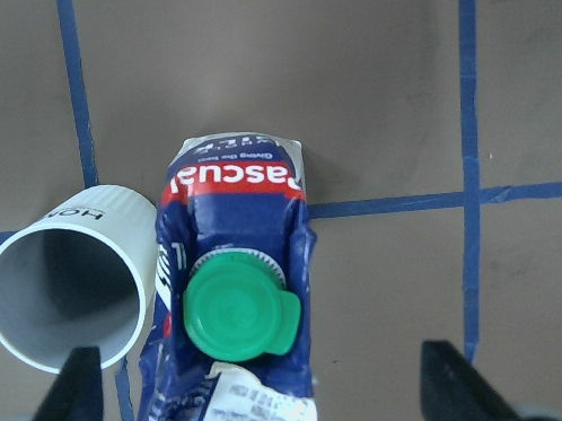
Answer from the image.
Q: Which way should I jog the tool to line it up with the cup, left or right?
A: From what I can see, left.
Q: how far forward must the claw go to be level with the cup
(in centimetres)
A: 17.7 cm forward.
